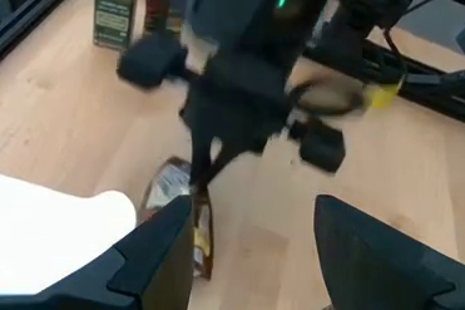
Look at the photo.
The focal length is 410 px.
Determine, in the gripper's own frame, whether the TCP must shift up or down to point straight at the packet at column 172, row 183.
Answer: down
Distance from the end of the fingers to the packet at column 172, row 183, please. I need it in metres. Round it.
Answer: around 0.26 metres
